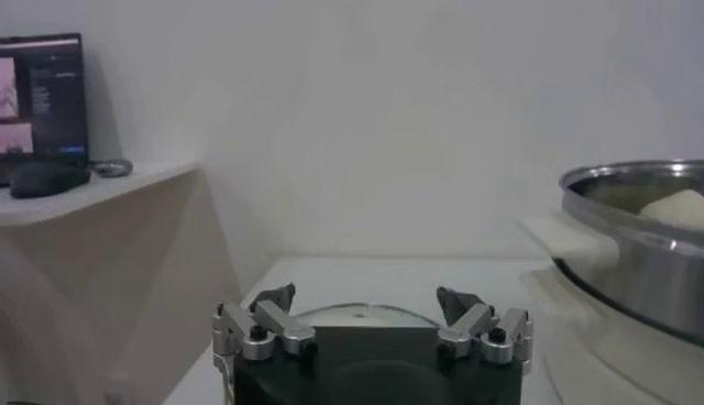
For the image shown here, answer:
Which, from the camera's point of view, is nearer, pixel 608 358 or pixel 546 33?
pixel 608 358

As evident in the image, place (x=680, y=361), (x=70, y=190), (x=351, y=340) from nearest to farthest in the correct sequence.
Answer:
(x=351, y=340) < (x=680, y=361) < (x=70, y=190)

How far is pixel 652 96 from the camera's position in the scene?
1.888ft

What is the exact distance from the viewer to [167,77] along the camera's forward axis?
700 mm

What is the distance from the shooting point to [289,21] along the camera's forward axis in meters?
0.638

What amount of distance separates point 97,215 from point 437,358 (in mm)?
892

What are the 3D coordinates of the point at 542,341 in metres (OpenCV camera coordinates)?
(0.236, 0.165, 0.446)

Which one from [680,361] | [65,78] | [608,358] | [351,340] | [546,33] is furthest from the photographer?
[65,78]

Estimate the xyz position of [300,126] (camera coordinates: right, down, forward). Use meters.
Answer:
(-0.096, -0.154, 0.680)

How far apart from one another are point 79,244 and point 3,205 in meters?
0.434

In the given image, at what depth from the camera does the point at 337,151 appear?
26.79 inches

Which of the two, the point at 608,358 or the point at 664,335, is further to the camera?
the point at 608,358

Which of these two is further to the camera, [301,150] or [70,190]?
[301,150]

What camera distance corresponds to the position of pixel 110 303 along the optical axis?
85.7 centimetres

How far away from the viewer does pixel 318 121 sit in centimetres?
67.3

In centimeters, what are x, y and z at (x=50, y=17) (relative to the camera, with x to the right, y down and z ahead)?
(-59.7, -37.7, 71.2)

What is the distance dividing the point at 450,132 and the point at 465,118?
35 mm

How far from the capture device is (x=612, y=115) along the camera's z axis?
593 mm

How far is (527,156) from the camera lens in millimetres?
629

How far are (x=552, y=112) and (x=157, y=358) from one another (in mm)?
1002

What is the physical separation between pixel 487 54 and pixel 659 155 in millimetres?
324

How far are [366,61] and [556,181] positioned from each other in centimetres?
39.2

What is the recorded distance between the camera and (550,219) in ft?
1.013
